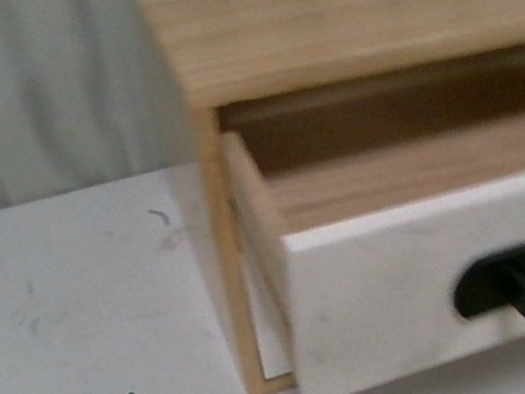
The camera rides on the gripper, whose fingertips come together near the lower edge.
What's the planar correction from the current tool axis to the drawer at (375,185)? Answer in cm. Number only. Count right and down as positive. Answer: 2.2, 7.3
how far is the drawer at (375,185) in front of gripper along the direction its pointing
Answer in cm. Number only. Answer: 24.5
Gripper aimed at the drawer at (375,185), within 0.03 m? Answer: Nope
